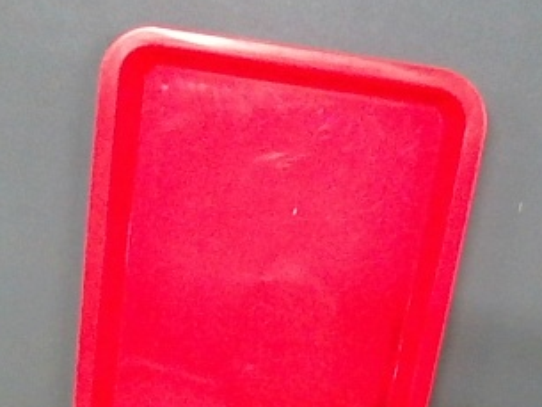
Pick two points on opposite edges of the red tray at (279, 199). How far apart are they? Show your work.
Physical size ≈ 26.8 cm
Opposite edges: (88, 242), (450, 296)
Apparent size = √((450 − 88)² + (296 − 242)²) = 366 px
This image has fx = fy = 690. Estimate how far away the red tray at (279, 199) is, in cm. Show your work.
Depth = focal length × physical size ÷ apparent size = 690 × 26.8 ÷ 366 = 50.5 cm
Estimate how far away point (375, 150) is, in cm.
49.5
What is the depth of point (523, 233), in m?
0.503
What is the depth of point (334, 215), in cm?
50.9
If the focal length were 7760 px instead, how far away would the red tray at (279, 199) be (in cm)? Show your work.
Depth = focal length × physical size ÷ apparent size = 7760 × 26.8 ÷ 366 = 568.2 cm
